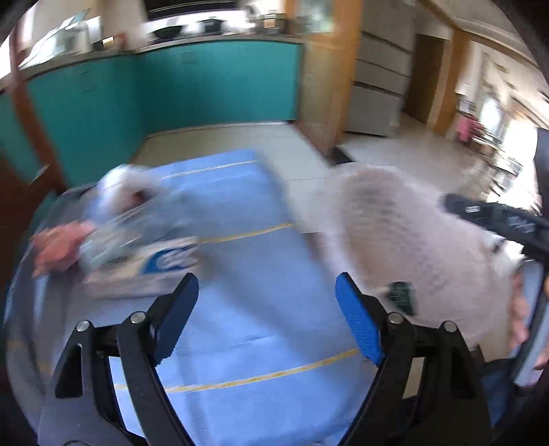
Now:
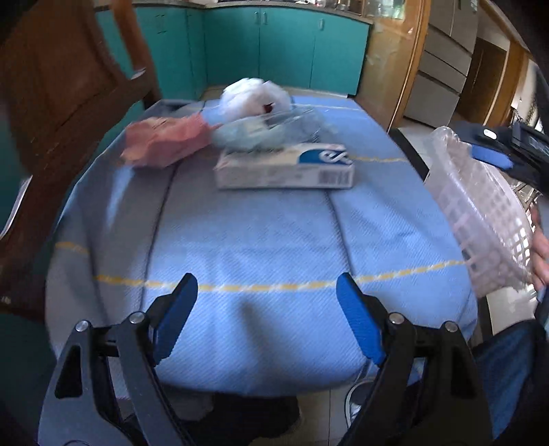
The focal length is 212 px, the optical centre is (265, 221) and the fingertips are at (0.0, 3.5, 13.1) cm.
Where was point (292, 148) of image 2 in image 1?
[140, 254]
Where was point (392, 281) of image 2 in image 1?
[235, 390]
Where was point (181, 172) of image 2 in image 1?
[73, 277]
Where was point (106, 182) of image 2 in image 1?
[31, 285]
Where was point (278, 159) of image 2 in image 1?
[126, 270]
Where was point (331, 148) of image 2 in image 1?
[178, 245]
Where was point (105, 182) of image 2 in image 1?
[31, 283]
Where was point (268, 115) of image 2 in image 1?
[125, 214]
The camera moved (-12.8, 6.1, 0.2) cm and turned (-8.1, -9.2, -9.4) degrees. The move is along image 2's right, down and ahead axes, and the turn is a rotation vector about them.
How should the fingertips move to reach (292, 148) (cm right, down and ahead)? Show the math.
Same point in image 1: (140, 254)
Lens distortion: too large to triangulate
Estimated depth ≈ 20.7 cm
Right of the camera ≈ 2.7 cm
Down from the camera ≈ -7.4 cm
Offset = (right, down, depth) - fingertips = (2.7, -7.4, 20.7) - (0.0, 3.5, 13.1) = (2.7, -10.9, 7.6) cm
If I closed now, would that point be between the fingertips? no
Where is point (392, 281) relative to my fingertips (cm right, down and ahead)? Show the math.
Same point in image 1: (235, 390)
Lens distortion: too large to triangulate
Estimated depth ≈ 14.5 cm
Right of the camera ≈ 10.4 cm
Down from the camera ≈ 5.0 cm
Offset = (right, down, depth) - fingertips = (10.4, 5.0, 14.5) - (0.0, 3.5, 13.1) = (10.4, 1.5, 1.4) cm
If I closed now, would that point be between the fingertips? no
